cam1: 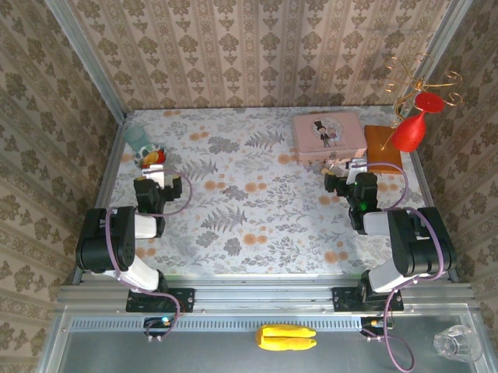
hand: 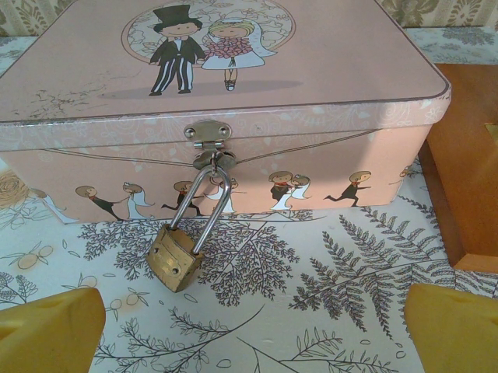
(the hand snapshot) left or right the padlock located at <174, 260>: left
